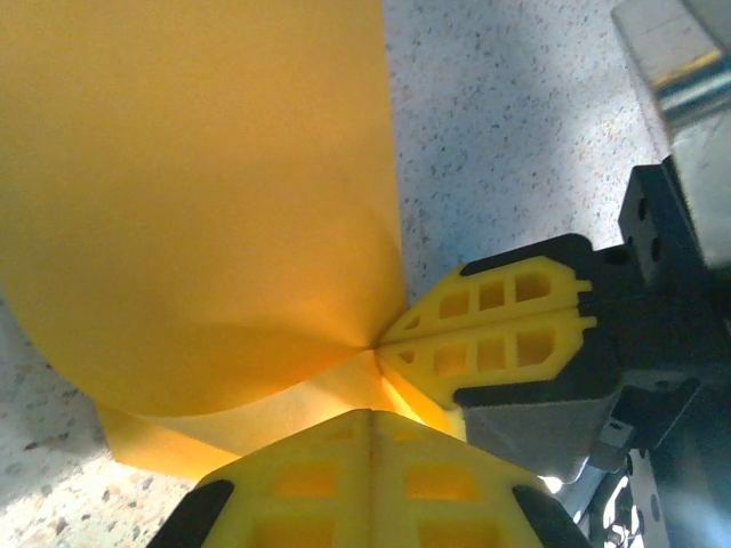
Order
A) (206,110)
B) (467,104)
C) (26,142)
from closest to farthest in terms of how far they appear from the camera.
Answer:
(26,142), (206,110), (467,104)

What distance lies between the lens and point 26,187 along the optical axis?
0.08m

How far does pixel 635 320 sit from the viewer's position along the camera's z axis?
0.10 m

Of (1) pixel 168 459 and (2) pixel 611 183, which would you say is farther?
(2) pixel 611 183

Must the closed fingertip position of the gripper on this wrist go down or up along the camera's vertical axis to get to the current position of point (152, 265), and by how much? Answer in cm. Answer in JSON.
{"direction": "up", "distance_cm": 3.6}

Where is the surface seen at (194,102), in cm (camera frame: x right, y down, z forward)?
(-3.8, -3.8, 9.8)

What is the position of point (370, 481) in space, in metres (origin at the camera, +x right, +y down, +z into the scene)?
(0.001, 0.030, 0.064)

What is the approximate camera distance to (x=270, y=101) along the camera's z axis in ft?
0.36

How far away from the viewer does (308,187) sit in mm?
122

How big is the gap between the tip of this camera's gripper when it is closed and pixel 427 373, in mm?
36

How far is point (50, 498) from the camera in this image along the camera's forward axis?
0.294ft

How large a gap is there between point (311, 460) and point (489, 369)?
0.211 feet

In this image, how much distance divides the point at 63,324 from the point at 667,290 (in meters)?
0.14

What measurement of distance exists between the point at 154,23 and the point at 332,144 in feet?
0.17

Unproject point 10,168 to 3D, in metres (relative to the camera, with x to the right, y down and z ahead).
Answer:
(-0.063, -0.019, 0.079)

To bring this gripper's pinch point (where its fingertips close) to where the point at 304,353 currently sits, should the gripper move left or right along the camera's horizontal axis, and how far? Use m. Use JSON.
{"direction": "left", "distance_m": 0.019}

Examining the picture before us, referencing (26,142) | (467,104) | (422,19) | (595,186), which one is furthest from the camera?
(595,186)

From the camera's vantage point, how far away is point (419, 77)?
144 millimetres

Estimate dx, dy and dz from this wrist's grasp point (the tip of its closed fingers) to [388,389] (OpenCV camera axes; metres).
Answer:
(0.007, 0.004, 0.055)

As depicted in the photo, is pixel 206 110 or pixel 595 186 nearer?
pixel 206 110

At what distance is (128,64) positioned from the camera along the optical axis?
0.291 ft

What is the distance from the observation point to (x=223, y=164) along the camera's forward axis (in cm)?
10.5

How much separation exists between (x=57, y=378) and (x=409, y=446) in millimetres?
71

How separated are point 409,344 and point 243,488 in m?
0.08

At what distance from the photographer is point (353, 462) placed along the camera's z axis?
69 mm

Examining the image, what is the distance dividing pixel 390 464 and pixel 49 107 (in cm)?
8.7

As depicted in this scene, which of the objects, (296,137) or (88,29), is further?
(296,137)
